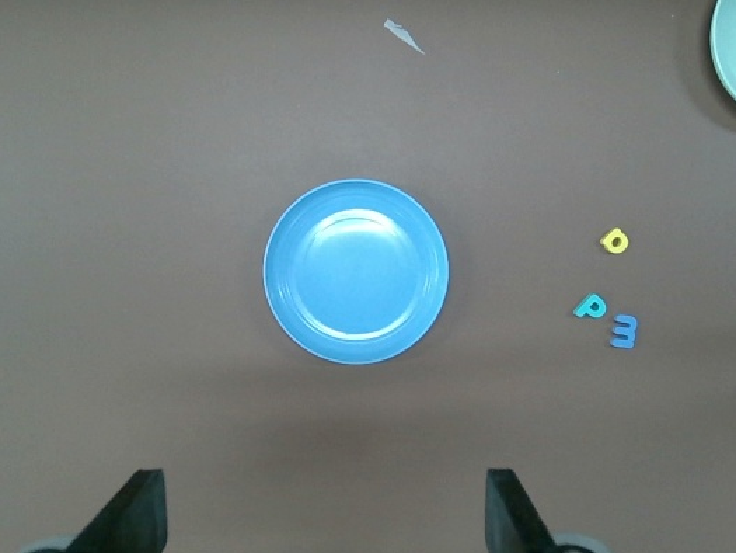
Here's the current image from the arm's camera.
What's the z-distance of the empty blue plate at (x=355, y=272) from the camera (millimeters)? I'd say 596 millimeters.
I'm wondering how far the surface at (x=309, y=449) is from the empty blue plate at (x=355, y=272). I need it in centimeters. Roughly 20.7 centimeters in a straight line.
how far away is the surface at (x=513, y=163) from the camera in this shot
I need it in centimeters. About 59.9 centimeters from the camera.
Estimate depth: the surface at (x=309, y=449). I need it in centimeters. The depth is 61.4 centimeters.
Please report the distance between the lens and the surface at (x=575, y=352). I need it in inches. The camera is 24.1 inches from the surface at (x=575, y=352).
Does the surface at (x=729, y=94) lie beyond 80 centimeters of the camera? No
